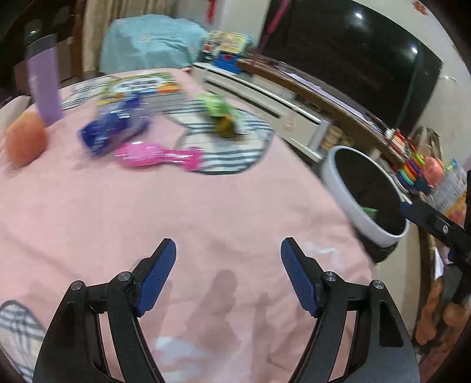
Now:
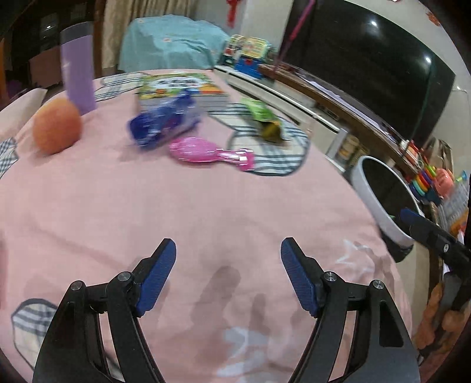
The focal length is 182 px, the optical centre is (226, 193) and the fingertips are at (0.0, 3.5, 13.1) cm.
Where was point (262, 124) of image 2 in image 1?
[216, 119]
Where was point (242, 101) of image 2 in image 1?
[200, 97]
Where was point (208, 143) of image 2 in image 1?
[154, 144]
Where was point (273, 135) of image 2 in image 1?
[229, 130]
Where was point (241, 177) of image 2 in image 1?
[185, 178]
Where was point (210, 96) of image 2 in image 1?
[167, 95]
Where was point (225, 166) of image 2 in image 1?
[171, 168]
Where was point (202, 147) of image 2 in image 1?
[148, 149]
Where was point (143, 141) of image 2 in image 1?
[94, 148]
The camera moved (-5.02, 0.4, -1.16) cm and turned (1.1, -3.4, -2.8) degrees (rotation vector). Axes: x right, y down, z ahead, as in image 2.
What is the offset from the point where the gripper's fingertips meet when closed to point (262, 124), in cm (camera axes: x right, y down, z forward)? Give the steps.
Same point in image 1: (216, 119)
Lens distortion: too large to triangulate
Estimated depth: about 26.0 cm
Right of the camera: about 5.5 cm
Down from the camera: about -10.5 cm
Offset = (right, down, depth) - fingertips = (5.5, -10.5, 26.0) - (0.0, 3.5, 13.1) = (5.5, -14.0, 12.9) cm
Between the fingers? no
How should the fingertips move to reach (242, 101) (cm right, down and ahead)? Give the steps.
Same point in image 1: (200, 97)
Lens distortion: too large to triangulate
Estimated depth: about 30.0 cm
Right of the camera: about 2.8 cm
Down from the camera: about -16.7 cm
Offset = (right, down, depth) - fingertips = (2.8, -16.7, 30.0) - (0.0, 3.5, 13.1) = (2.8, -20.2, 16.9) cm
Between the fingers? no
